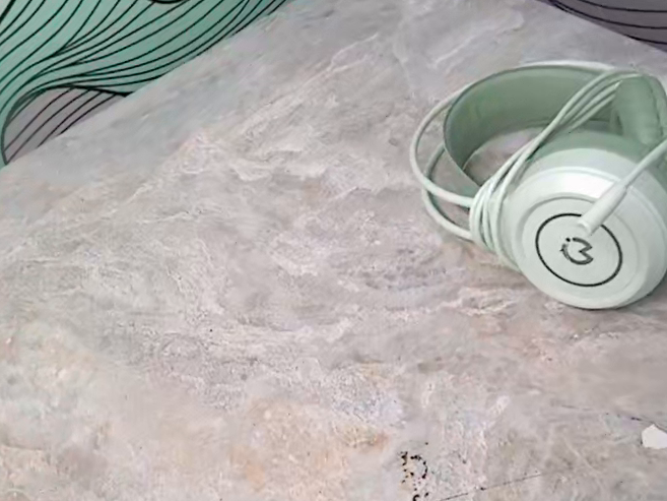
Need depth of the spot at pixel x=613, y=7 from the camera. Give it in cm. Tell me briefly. The spot at pixel x=613, y=7 sits 68.2 centimeters from the camera.
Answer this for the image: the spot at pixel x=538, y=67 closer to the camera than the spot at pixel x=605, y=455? nope
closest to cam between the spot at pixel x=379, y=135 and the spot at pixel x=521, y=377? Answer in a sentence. Comparing how far the spot at pixel x=379, y=135 and the spot at pixel x=521, y=377 are from the camera, the nearer is the spot at pixel x=521, y=377.
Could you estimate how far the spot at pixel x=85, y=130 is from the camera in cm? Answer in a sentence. The camera is separated from the spot at pixel x=85, y=130 by 67.5 centimeters.
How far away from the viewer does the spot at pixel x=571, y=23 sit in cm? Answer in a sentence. The range from the camera to the spot at pixel x=571, y=23 is 68.0 centimeters.
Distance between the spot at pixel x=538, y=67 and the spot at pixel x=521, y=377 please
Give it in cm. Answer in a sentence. The distance from the spot at pixel x=538, y=67 to the spot at pixel x=521, y=377 is 23.7 centimeters.
